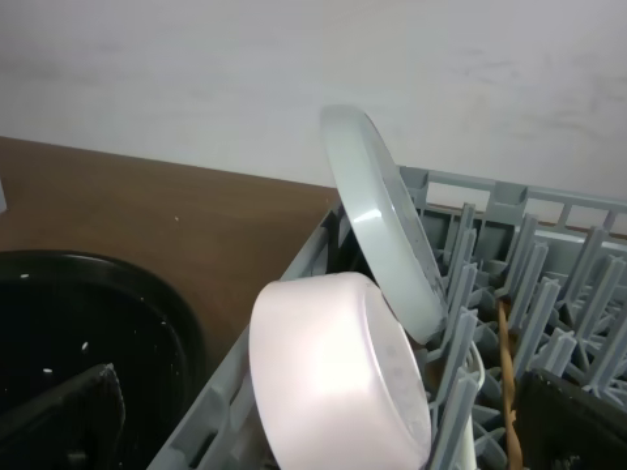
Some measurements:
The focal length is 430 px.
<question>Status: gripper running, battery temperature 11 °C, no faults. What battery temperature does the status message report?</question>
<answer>The battery temperature is reported as 11 °C.</answer>
<question>Distance, the point at (x=563, y=448) to the bowl located at (x=336, y=380)? (in millimetres) Roughly is fine. Say it as you would aloud.</question>
<answer>One hundred five millimetres</answer>
<question>What's the range from the camera to the point at (x=333, y=161)? (in millimetres) Roughly is fine. Say it as you would aloud.</question>
<answer>Two hundred fifty-three millimetres</answer>
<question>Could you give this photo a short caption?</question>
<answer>Dishes drying beside a wall</answer>
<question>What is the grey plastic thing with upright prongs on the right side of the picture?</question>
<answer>It is a dish rack.</answer>
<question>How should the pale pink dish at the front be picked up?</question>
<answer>Grip its rim gently and lift it straight out.</answer>
